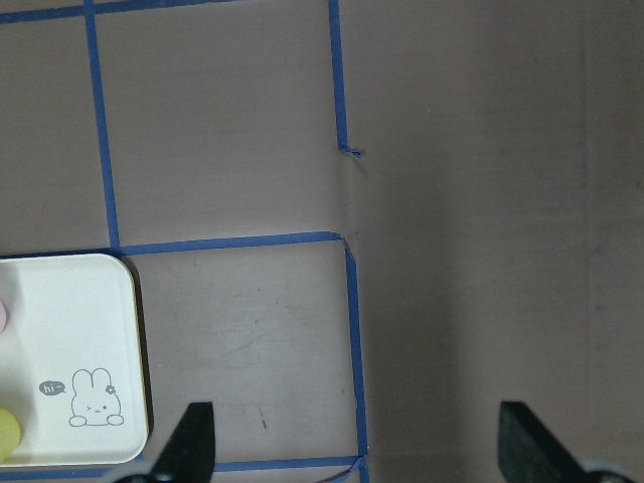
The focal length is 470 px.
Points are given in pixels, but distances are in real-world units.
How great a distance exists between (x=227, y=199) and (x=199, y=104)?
0.10 metres

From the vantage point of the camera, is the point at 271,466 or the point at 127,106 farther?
the point at 271,466

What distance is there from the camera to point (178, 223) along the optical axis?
47.9 cm

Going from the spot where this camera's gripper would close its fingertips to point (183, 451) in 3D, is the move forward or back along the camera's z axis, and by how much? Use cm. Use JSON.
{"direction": "back", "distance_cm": 4.5}

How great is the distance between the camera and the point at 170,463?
0.11m

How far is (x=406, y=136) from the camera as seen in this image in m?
0.46

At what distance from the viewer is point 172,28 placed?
459mm

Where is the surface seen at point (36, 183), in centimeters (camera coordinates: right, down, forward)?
(-29.6, -6.2, 47.9)

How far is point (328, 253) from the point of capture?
476 mm

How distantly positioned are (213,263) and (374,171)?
7.44 inches

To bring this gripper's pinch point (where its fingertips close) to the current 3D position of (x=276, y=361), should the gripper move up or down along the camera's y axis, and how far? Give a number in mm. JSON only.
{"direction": "down", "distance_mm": 67}

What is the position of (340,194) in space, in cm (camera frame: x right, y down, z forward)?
(1.6, -4.9, 47.0)

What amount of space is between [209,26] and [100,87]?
12.6 centimetres

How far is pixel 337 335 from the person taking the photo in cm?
48.4

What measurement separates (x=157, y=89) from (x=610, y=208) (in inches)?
18.35

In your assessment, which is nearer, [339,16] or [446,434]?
[339,16]

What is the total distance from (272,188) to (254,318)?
0.14 m

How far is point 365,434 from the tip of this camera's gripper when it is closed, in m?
0.36

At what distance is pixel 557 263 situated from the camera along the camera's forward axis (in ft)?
1.54

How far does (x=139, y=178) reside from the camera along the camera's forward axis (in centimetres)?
47.6

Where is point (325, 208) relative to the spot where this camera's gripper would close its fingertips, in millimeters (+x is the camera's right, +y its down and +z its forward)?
(-11, -92, 312)

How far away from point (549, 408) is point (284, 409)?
27.7 centimetres

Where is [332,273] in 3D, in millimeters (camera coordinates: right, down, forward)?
(8, 31, 478)

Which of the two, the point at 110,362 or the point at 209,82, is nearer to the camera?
the point at 209,82

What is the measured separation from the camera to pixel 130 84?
18.36 inches
